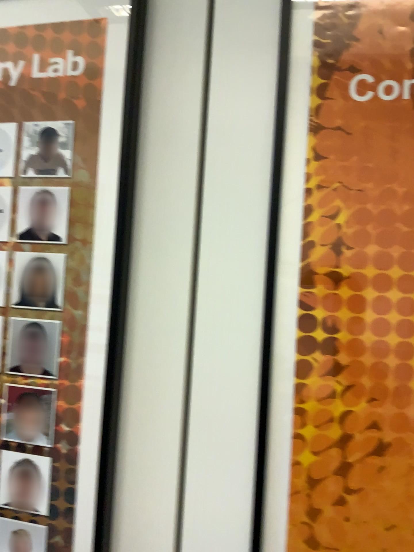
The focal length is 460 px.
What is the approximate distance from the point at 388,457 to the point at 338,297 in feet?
0.59

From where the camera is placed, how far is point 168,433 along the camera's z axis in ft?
1.92

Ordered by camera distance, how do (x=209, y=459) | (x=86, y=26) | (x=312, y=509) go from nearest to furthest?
(x=312, y=509) → (x=209, y=459) → (x=86, y=26)

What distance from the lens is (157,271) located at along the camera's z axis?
597 mm

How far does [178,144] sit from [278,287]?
228 millimetres

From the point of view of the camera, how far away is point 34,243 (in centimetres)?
64

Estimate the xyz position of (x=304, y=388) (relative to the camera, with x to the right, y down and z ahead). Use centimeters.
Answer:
(11, 13, 52)

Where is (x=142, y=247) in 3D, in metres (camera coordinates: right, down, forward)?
(-0.08, -0.03, 0.61)

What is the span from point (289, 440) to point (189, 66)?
48cm

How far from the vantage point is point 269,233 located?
565 millimetres

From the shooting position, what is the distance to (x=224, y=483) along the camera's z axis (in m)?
0.56

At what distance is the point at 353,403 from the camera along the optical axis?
1.68 feet

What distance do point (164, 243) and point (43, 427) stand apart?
289mm

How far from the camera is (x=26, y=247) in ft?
2.10

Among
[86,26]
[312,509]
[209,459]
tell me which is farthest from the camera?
[86,26]

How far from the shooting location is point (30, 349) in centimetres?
62

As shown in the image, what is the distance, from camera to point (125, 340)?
0.61 metres

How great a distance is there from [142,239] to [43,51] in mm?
299

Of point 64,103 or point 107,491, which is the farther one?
point 64,103

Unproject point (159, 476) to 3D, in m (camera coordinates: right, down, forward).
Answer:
(-0.06, 0.26, 0.58)

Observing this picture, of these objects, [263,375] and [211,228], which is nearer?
[263,375]

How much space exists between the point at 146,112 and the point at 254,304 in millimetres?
295

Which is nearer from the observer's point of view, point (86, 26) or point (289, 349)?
point (289, 349)
